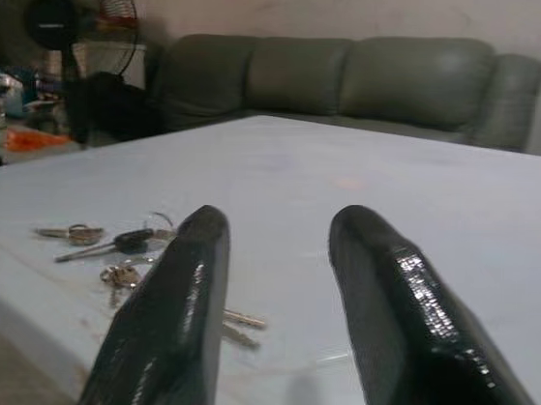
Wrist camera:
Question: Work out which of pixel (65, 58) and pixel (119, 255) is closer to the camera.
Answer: Pixel (119, 255) is the nearer one.

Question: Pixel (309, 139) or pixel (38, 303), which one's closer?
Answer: Pixel (38, 303), it seems.

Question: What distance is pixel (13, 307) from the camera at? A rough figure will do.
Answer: About 25 cm from the camera.

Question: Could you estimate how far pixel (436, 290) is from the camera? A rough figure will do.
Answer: Looks like 7 cm.

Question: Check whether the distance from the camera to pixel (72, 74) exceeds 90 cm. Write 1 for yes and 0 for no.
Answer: 1

